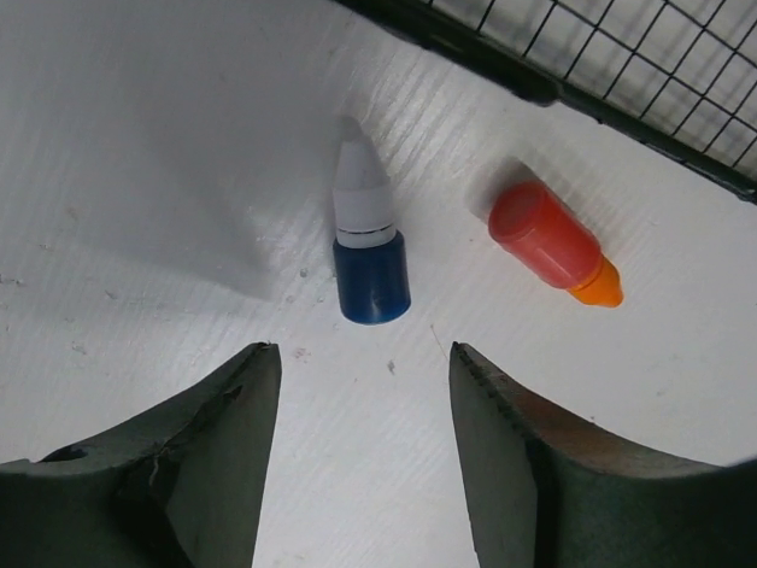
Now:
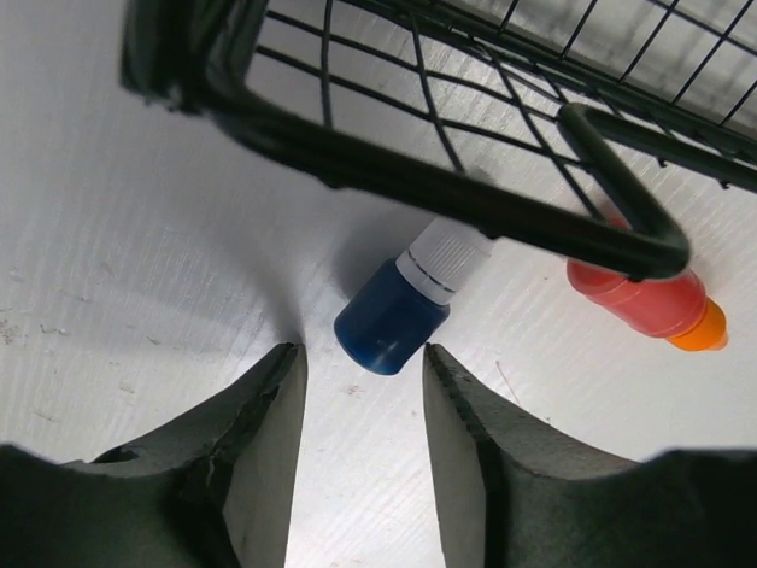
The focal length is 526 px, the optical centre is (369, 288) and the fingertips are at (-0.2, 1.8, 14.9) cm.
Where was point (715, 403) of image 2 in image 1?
[618, 368]
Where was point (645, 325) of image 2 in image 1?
[551, 274]
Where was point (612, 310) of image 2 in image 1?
[523, 259]
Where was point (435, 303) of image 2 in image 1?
[384, 245]
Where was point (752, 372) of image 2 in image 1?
[645, 336]
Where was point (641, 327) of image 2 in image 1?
[548, 277]
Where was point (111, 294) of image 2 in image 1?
[74, 242]
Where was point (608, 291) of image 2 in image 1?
[519, 238]
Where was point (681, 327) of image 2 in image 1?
[581, 277]
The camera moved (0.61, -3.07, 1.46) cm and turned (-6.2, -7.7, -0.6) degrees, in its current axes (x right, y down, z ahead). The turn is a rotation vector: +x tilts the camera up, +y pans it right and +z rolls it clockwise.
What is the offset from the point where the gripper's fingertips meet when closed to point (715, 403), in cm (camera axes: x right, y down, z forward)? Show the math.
In image 1: (618, 368)
Lens distortion: small
Without the rotation = (618, 368) rotated by (6.2, 7.7, 0.6) degrees = (707, 317)
Disparity in y = 317 - 403 = -86 px
Pixels from centre = 317 - 288 = 29 px
Depth = (focal length * move down - pixels from centre * move ahead) / disparity = (526 * (-3.07) - 29 * 1.46) / (-86) = (-1614.82 - 42.34) / (-86) = -1657.16 / (-86) = 19.3 cm
Right of the camera ~ 12.9 cm
Down from the camera ~ 4.2 cm
From the fingertips = (right, down, depth) - fingertips = (12.9, 4.2, 19.3) - (-0.2, 1.8, 14.9) = (13.1, 2.4, 4.4) cm
Between the fingers? no
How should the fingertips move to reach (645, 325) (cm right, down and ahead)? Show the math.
In image 1: (551, 274)
Lens distortion: small
Without the rotation = (551, 274) rotated by (6.2, 7.7, 0.6) degrees = (637, 216)
Disparity in y = 216 - 325 = -109 px
Pixels from centre = 216 - 288 = -72 px
Depth = (focal length * move down - pixels from centre * move ahead) / disparity = (526 * (-3.07) - (-72) * 1.46) / (-109) = (-1614.82 - (-105.12)) / (-109) = -1509.7 / (-109) = 13.9 cm
Right of the camera = (x - centre x) * depth / focal length = (645 - 369) * 13.9 / 526 = 7.3 cm
Down from the camera = (y - centre y) * depth / focal length = (325 - 288) * 13.9 / 526 = 1.0 cm
From the fingertips = (right, down, depth) - fingertips = (7.3, 1.0, 13.9) - (-0.2, 1.8, 14.9) = (7.5, -0.8, -1.0) cm
Between the fingers? no
